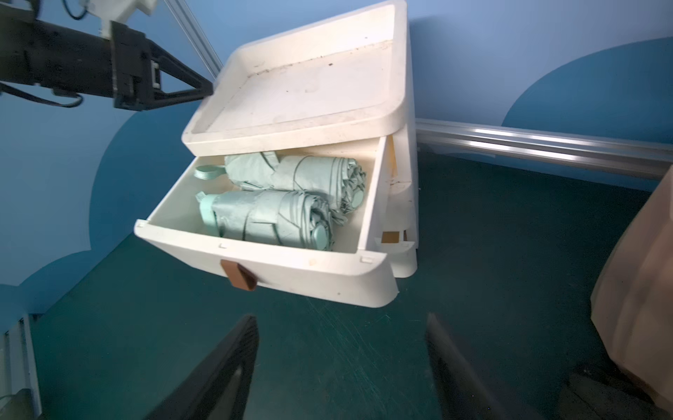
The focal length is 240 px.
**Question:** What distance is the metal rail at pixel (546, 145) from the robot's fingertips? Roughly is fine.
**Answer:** approximately 42 cm

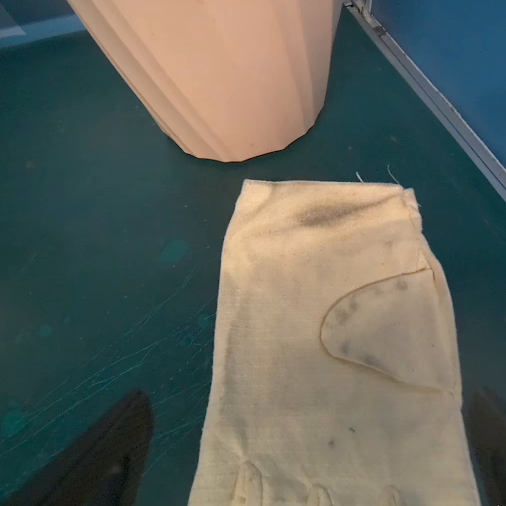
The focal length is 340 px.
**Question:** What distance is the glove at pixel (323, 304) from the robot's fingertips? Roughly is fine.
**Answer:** approximately 11 cm

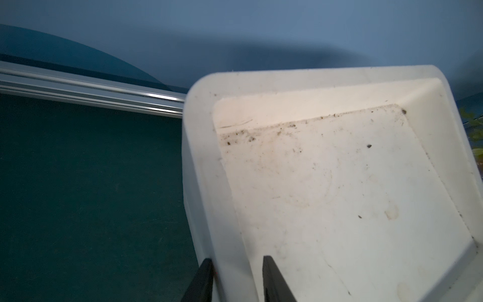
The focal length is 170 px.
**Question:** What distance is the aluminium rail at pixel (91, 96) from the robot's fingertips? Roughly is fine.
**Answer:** approximately 32 cm

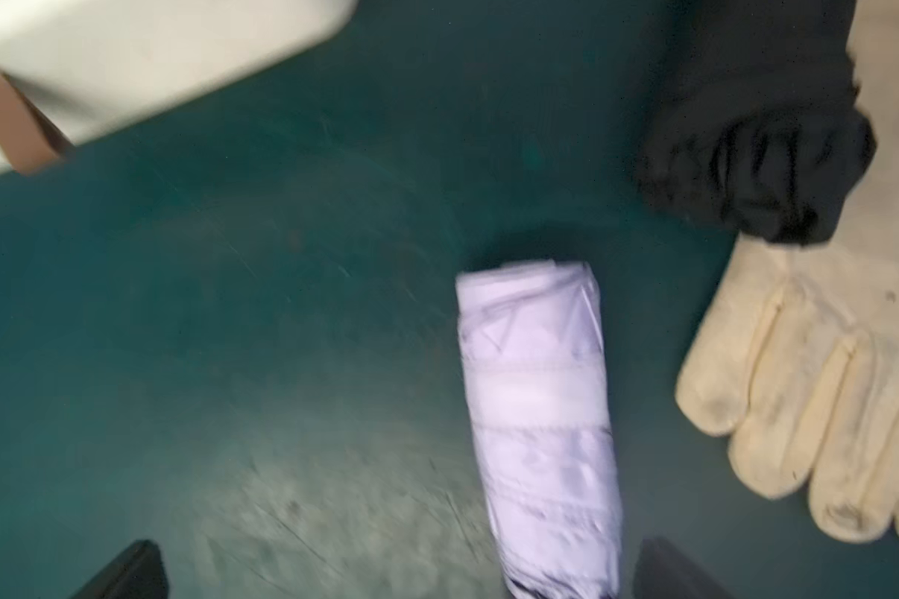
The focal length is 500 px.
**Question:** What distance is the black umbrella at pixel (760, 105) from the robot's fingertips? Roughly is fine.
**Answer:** approximately 22 cm

